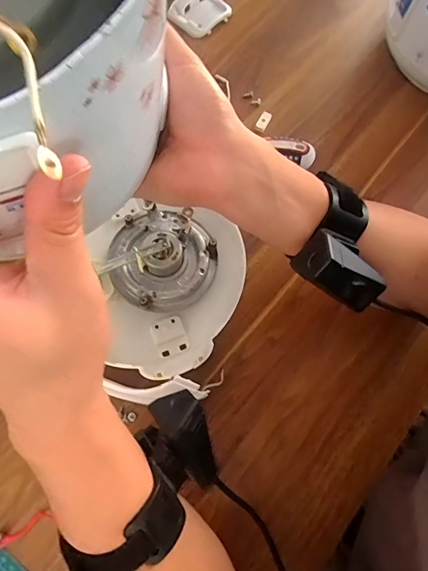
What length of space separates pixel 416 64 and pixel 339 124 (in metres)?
0.108

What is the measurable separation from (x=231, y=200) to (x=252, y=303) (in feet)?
0.569

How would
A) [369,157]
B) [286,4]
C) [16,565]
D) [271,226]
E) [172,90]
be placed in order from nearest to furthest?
[172,90] < [271,226] < [16,565] < [369,157] < [286,4]

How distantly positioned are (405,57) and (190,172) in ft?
1.248

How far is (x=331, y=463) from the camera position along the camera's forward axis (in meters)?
0.373

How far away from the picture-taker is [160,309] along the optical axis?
0.381 meters

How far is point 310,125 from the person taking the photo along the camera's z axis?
47.1 centimetres

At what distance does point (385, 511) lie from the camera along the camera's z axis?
28.6 centimetres

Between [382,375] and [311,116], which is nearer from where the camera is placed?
[382,375]

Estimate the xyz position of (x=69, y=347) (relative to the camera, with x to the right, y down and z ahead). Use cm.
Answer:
(-5.9, 2.5, 16.2)

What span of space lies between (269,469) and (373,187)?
327 millimetres

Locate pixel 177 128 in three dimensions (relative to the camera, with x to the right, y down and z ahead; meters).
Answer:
(-0.024, -0.104, 0.251)

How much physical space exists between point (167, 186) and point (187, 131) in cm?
3.8

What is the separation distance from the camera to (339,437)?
37.9cm

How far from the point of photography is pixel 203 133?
0.242 metres

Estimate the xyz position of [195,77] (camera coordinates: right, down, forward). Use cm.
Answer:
(-1.2, -13.3, 24.1)

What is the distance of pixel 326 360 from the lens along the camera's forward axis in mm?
397

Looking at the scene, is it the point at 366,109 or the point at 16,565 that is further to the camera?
the point at 366,109

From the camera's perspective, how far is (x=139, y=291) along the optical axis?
1.232 feet

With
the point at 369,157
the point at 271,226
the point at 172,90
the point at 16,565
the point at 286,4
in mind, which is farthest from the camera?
the point at 286,4

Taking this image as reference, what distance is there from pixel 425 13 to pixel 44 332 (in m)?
0.496

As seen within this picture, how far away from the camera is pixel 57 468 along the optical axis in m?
0.195

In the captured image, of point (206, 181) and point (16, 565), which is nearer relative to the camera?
point (206, 181)
